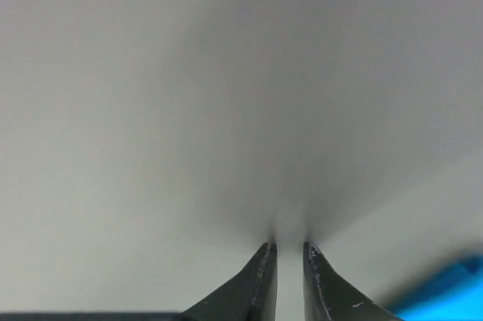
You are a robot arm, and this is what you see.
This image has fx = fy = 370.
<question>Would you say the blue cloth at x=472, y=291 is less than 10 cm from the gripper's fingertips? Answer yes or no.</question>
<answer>Yes.</answer>
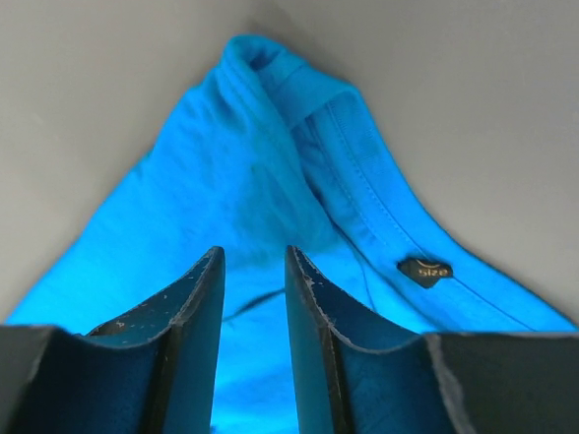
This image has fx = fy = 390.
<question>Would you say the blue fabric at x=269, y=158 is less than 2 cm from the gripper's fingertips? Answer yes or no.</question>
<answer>No.</answer>
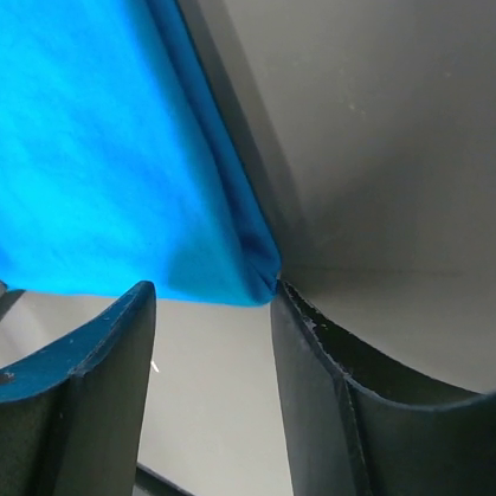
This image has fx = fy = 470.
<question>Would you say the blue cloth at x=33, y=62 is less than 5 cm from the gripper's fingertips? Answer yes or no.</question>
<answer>No.</answer>
